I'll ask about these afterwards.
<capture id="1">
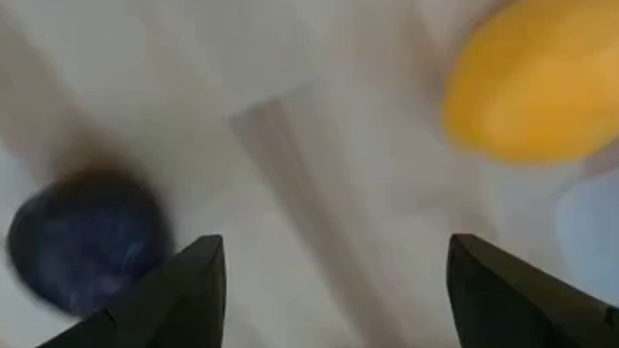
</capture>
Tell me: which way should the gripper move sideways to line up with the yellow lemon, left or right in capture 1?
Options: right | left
right
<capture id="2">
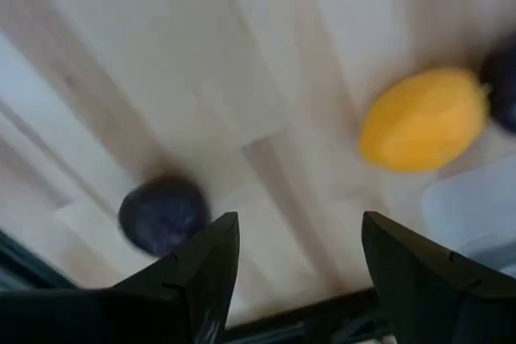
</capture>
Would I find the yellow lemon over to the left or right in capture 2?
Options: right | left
right
